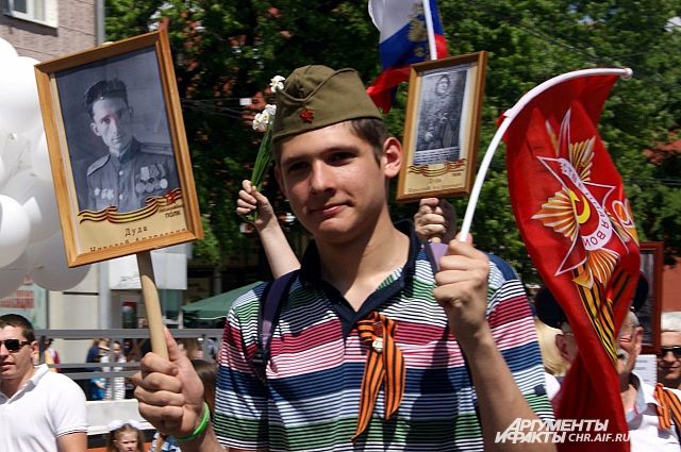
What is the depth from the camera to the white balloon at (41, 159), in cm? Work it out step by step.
Opposite edges: (42, 131), (49, 181)
Real size parallel to the image plane ≈ 25.0 cm
Apparent size = √((49 − 42)² + (181 − 131)²) = 50 px
Focal length ≈ 1280 px
Depth = focal length × real size ÷ apparent size = 1280 × 25.0 ÷ 50 = 640.0 cm
